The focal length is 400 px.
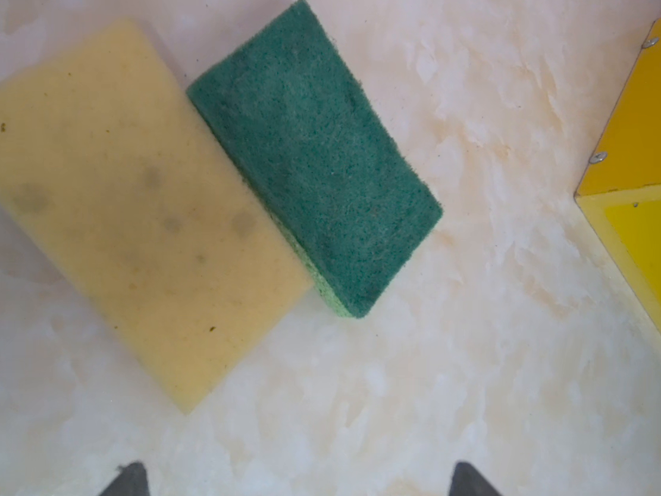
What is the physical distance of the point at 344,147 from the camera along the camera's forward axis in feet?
0.589

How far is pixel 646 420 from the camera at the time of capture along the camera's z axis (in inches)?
13.46

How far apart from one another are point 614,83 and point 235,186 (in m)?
0.334

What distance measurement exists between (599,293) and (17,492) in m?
0.362

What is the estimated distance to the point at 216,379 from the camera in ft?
0.471

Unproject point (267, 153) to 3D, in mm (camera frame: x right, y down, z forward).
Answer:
(-26, -35, 159)

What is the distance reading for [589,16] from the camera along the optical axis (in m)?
0.324

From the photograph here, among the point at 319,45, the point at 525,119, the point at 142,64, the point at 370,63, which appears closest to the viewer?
the point at 142,64

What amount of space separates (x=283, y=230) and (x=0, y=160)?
97 mm

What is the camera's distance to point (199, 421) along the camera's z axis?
0.160 metres

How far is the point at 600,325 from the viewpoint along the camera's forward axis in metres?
0.314

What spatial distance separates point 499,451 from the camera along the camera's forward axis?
252 mm

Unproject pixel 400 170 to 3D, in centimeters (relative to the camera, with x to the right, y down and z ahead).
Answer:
(3.2, -3.4, 19.5)

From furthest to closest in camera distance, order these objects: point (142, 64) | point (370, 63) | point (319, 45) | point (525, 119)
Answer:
1. point (525, 119)
2. point (370, 63)
3. point (319, 45)
4. point (142, 64)

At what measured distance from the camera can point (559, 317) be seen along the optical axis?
11.39 inches

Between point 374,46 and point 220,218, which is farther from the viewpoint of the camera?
point 374,46

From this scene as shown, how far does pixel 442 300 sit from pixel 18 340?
0.201m

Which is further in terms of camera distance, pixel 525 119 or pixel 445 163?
pixel 525 119

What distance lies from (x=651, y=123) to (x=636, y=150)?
24mm

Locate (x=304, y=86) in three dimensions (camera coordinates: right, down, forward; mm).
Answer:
(-12, -63, 170)

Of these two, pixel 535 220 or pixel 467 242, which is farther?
pixel 535 220

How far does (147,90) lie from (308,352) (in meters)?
0.123

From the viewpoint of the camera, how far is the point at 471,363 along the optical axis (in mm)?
244
